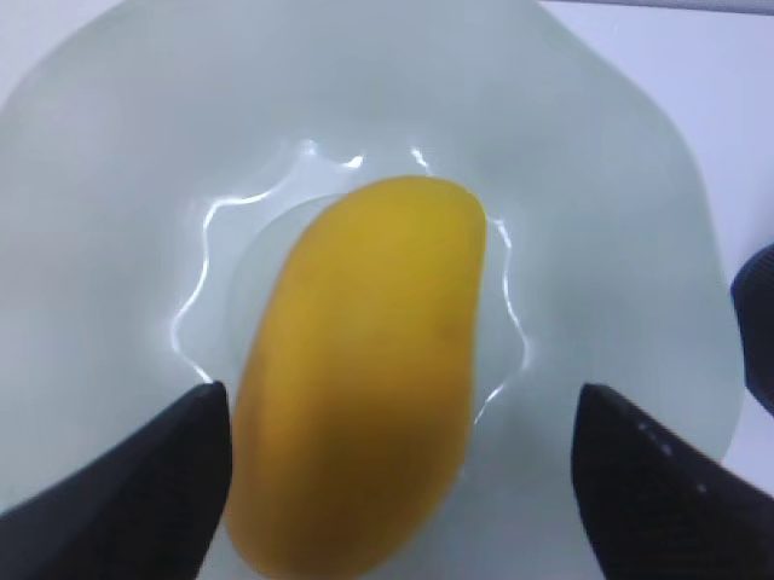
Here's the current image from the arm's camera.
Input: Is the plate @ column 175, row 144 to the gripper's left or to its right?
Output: left
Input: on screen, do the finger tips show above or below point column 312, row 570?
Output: above
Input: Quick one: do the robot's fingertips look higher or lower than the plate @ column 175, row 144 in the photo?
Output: lower
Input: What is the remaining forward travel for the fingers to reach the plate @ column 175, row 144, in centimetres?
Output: 9.1
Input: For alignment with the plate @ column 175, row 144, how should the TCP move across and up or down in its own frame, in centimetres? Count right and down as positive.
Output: -7.0, -4.5
